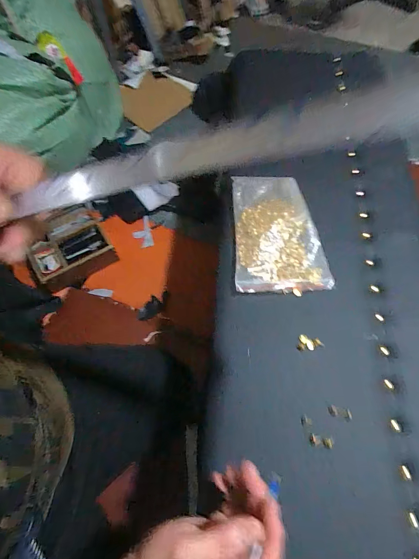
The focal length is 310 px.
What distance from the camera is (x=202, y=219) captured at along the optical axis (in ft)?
3.407

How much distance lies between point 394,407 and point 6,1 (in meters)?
1.254

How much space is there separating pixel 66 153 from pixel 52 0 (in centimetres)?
40.7

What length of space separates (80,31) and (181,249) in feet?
2.362

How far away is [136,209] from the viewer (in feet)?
3.326

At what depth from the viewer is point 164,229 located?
102.3 cm

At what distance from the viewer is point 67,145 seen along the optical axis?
3.178ft

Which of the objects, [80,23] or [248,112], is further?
[248,112]

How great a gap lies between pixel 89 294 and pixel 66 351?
0.306 metres

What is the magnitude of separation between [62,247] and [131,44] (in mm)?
954

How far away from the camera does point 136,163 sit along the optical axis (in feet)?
3.457

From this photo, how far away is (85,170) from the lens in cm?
100.7

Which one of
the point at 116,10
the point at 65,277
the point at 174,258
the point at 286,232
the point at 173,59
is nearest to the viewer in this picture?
the point at 286,232

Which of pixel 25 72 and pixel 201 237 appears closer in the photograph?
pixel 25 72

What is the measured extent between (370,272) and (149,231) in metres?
0.701

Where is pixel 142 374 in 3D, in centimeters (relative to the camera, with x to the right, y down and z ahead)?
(-14.9, 21.3, 70.1)

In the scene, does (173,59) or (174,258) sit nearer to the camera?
(174,258)

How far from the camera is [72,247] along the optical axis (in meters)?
0.927

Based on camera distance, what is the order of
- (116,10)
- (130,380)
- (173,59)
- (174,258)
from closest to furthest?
(130,380)
(174,258)
(116,10)
(173,59)

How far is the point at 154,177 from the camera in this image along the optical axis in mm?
1058

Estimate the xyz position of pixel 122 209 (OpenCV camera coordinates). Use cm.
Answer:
(-28.1, -22.5, 100.9)

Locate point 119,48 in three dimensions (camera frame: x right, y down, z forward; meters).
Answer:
(-0.382, -0.983, 1.332)

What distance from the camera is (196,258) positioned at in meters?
1.010
